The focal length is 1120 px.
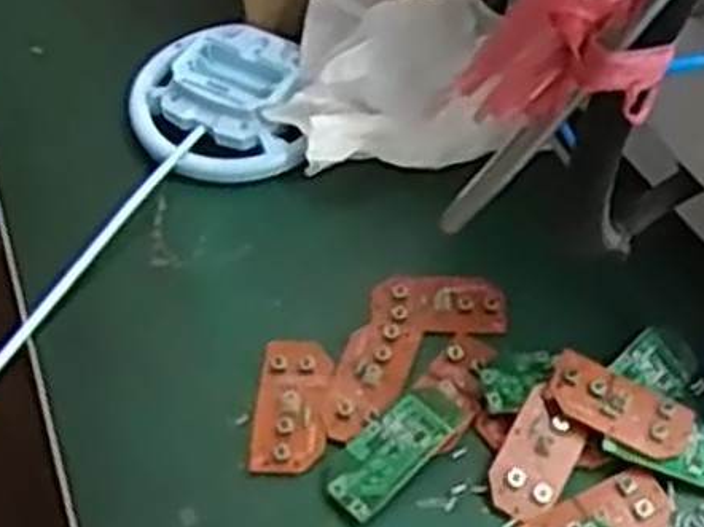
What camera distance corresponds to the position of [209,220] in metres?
0.548

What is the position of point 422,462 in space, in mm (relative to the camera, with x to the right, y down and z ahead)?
(29, 80, 462)

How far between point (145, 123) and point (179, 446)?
184 mm

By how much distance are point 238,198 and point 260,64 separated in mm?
72

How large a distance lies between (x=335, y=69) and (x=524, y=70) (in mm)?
277

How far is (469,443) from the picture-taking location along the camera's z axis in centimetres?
46.9

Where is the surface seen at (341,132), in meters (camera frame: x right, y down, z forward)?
(-0.005, -0.064, 0.544)

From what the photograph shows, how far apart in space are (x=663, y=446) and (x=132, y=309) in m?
0.238

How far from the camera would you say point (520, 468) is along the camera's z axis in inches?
17.92

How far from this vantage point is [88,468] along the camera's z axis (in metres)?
0.464

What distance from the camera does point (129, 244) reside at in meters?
0.538

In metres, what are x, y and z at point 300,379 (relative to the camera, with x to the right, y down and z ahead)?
(-0.021, 0.049, 0.489)

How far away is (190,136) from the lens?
1.851 ft

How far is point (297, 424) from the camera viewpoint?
1.559ft

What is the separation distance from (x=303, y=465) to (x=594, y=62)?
10.21 inches

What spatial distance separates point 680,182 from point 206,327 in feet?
0.707

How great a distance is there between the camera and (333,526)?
1.485ft

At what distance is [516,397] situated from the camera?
0.471 m
